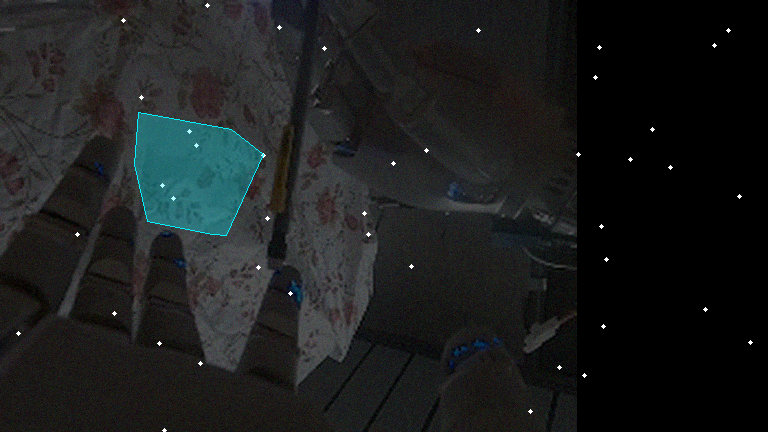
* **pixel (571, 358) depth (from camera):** 2.1 metres
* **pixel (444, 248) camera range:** 2.2 metres
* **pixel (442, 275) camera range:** 2.3 metres
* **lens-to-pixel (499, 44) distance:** 1.5 metres
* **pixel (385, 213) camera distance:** 2.3 metres
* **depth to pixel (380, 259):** 2.4 metres
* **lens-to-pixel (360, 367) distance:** 2.3 metres
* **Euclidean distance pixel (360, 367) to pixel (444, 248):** 0.6 metres
